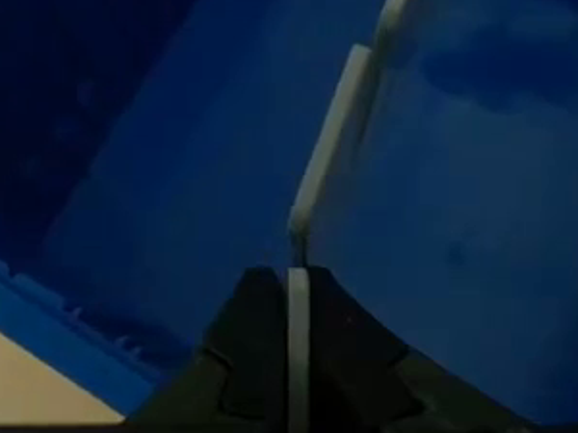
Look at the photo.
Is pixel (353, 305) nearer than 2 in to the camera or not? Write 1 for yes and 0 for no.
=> 0
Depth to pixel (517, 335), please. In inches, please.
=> ~15.7 in
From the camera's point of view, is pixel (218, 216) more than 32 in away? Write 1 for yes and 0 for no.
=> 0
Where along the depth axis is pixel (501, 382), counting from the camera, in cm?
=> ~39.1 cm
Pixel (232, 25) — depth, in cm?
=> ~48.8 cm
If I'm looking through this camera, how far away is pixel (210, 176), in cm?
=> ~45.8 cm
